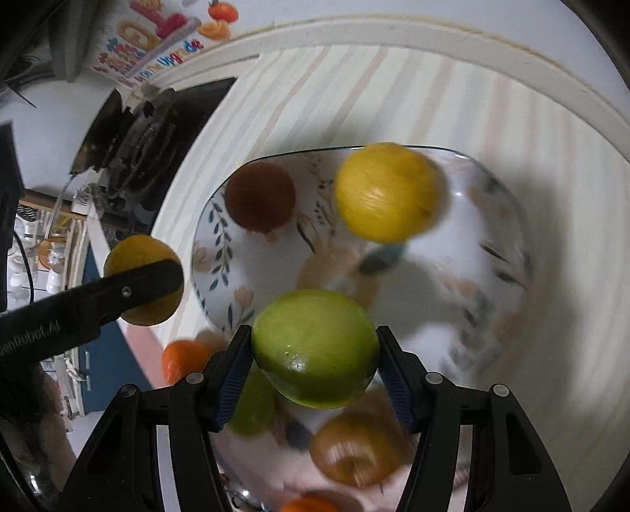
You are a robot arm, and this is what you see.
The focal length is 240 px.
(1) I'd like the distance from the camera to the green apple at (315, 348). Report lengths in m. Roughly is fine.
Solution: Looks like 0.08 m.
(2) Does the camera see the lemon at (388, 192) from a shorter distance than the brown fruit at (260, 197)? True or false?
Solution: true
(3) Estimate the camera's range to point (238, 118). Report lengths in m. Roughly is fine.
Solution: About 0.27 m from the camera.
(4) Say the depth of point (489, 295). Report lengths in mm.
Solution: Estimated at 125 mm.
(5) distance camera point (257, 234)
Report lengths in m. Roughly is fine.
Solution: Point (257, 234) sits about 0.21 m away.
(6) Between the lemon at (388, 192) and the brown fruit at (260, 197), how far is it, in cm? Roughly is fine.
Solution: Approximately 9 cm.
